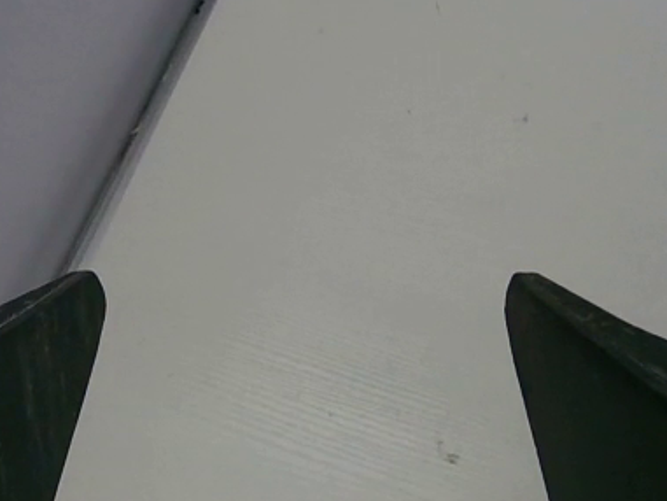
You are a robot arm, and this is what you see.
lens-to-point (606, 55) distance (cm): 57.5
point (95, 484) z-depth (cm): 45.0
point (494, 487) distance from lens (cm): 44.8
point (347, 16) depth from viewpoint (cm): 59.3
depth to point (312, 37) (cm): 58.4
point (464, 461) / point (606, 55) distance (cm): 35.9
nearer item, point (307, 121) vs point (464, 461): point (464, 461)
